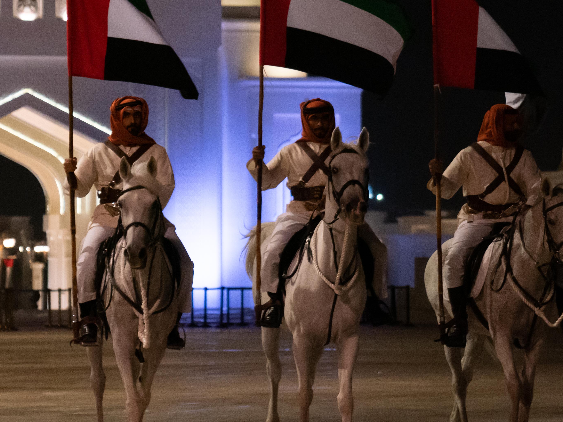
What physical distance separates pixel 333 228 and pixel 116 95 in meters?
29.9

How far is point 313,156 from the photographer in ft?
33.4

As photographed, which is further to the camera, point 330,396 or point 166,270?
point 330,396

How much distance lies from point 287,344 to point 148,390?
54.7ft

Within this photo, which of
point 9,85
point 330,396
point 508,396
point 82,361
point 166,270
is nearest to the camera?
point 166,270

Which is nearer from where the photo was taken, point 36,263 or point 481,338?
point 481,338

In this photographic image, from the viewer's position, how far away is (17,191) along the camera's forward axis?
205ft

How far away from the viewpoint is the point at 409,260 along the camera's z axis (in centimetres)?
4335

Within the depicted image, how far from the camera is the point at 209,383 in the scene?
17.4m

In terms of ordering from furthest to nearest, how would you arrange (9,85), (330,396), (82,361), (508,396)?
1. (9,85)
2. (82,361)
3. (330,396)
4. (508,396)

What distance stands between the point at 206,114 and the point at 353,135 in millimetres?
3026

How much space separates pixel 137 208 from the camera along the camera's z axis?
961 centimetres

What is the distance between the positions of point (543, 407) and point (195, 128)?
2694cm

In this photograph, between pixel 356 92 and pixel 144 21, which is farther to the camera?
pixel 356 92

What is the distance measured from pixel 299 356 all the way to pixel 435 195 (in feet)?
6.17

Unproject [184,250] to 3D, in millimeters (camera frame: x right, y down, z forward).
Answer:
(-476, 195, 9972)

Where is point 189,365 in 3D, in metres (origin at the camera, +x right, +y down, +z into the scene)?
(-0.93, 1.55, 20.50)

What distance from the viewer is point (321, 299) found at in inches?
390

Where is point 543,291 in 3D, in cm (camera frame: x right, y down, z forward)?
(131, 40, 1005)

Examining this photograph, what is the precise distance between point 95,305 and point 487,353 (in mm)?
13715

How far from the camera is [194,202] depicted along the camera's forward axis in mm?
40536

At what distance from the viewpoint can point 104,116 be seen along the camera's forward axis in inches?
1604

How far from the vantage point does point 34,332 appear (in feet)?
97.1
